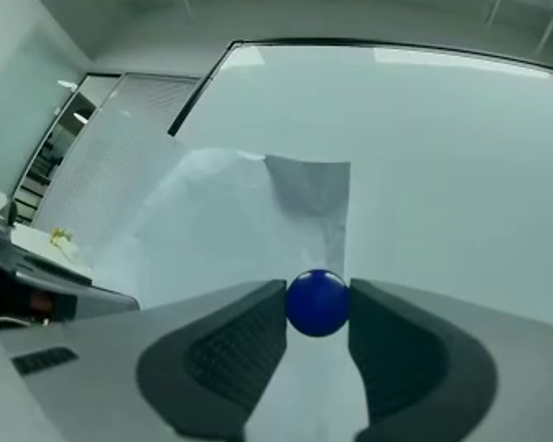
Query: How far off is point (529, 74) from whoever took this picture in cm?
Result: 19.3
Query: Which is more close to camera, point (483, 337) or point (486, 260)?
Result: point (483, 337)
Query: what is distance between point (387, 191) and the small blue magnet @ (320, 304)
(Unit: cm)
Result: 16.7
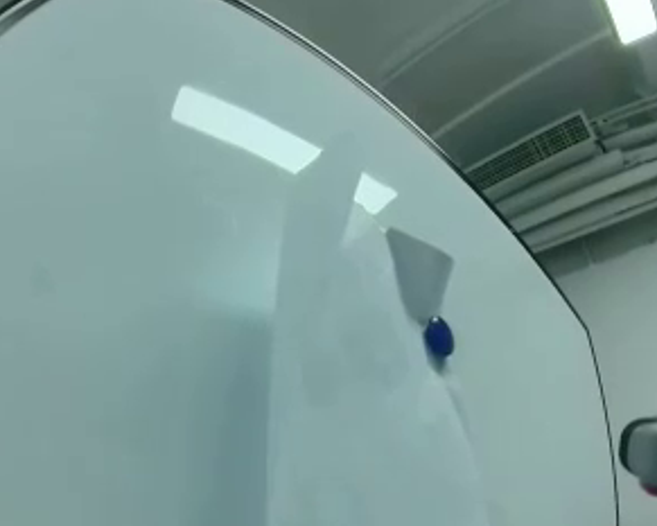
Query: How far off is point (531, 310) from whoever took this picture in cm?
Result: 45.9
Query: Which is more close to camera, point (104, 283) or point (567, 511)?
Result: point (104, 283)
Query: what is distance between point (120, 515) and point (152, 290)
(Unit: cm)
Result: 8.5
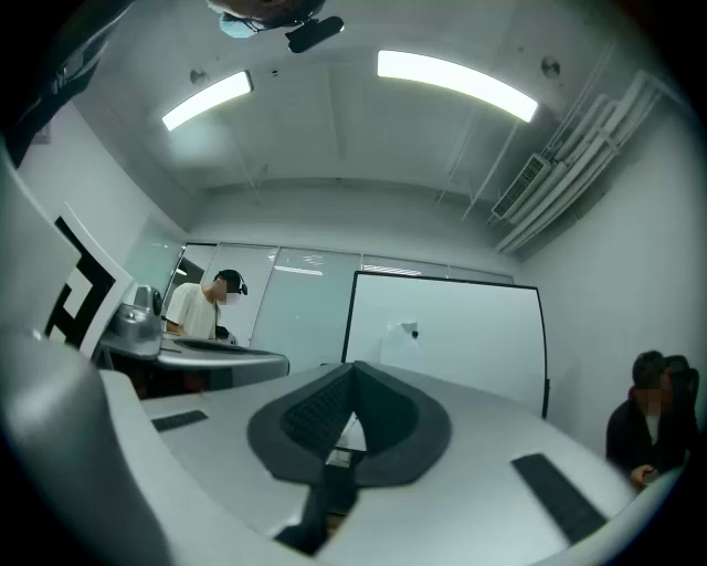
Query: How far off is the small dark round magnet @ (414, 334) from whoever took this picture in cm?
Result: 73.1
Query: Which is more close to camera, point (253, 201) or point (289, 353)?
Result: point (289, 353)
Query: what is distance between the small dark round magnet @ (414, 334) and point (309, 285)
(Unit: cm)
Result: 134.4
